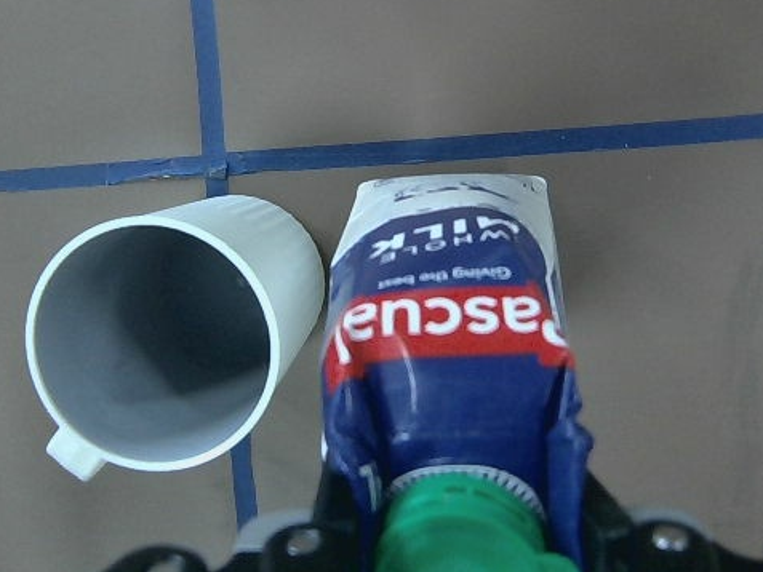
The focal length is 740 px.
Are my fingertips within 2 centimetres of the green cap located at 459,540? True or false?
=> false
